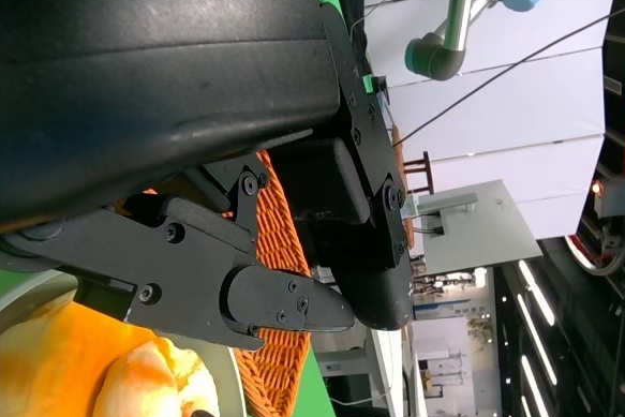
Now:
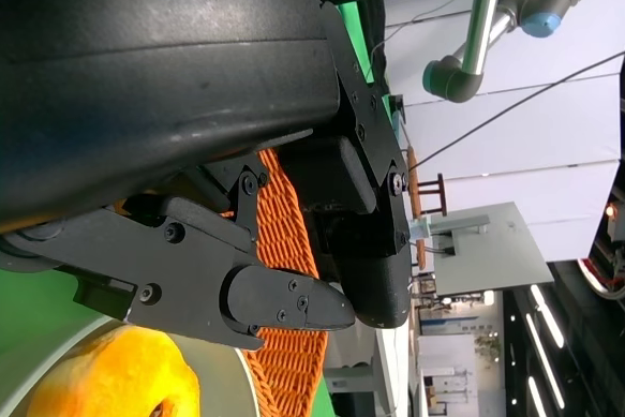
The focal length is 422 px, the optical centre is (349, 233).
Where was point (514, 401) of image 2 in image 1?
[508, 380]
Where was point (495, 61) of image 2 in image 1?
[477, 37]
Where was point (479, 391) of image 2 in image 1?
[474, 372]
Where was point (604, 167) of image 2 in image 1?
[588, 143]
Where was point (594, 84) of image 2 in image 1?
[576, 60]
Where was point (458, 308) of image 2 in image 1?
[450, 291]
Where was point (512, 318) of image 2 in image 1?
[504, 299]
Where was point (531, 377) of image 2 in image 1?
[524, 356]
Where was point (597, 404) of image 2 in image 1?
[589, 379]
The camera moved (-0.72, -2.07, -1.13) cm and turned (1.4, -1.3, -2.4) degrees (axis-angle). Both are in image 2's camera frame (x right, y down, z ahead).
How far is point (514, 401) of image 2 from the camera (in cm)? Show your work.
Match in image 1: (508, 380)
Lens distortion: small
Without the rotation = (508, 380) rotated by (-1.4, 1.3, 2.4) degrees = (514, 400)
Parallax in y = 400 - 401 = -1 px, too small to triangulate
Estimated depth ≈ 556.2 cm
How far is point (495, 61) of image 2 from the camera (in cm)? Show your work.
Match in image 1: (477, 37)
Lens distortion: small
Without the rotation = (477, 37) rotated by (-1.4, 1.3, 2.4) degrees = (494, 54)
Parallax in y = 54 - 61 = -7 px, too small to triangulate
Estimated depth ≈ 172.6 cm
